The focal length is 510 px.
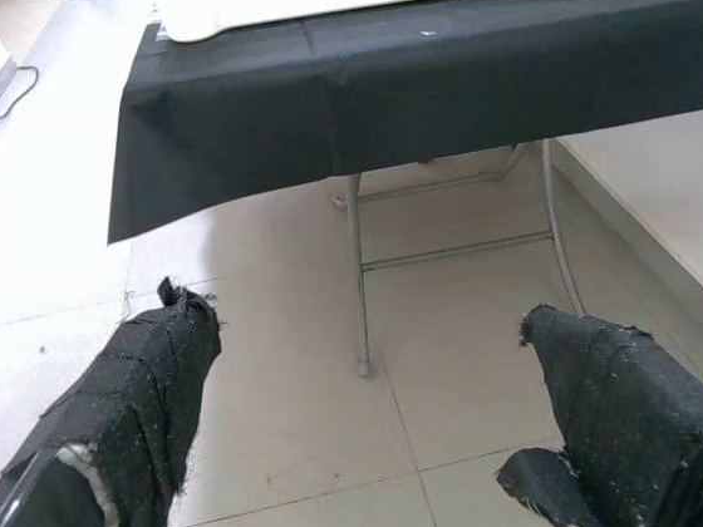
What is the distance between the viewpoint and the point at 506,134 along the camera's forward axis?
49.2 cm

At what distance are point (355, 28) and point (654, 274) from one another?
0.960 m

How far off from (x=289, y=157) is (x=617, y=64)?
0.311 meters

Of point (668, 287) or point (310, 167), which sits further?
point (668, 287)

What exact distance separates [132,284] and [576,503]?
1.346 m

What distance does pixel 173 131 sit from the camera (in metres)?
0.435

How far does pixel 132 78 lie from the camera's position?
0.427 m

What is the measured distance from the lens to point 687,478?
0.065 metres

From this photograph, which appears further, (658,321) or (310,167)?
(658,321)

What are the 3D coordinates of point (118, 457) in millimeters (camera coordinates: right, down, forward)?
(-30, 25, 65)

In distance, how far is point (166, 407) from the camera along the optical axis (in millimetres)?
78

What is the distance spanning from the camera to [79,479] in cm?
6.0

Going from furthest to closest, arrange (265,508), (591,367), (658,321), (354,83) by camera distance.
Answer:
1. (658,321)
2. (265,508)
3. (354,83)
4. (591,367)

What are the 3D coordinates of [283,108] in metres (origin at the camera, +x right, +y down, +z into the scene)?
(-0.059, -0.134, 0.440)

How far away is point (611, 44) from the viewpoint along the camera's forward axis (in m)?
0.455

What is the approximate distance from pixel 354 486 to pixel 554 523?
0.872 m

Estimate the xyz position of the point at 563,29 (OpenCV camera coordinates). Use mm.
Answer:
(184, -204, 443)

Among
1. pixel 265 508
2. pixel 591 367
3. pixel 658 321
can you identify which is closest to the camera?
pixel 591 367

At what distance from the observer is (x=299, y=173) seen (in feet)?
1.556

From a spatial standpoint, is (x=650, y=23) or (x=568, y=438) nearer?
(x=568, y=438)

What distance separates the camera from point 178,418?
82mm

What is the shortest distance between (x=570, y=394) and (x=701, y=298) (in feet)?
3.788

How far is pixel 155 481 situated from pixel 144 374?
1.6 centimetres
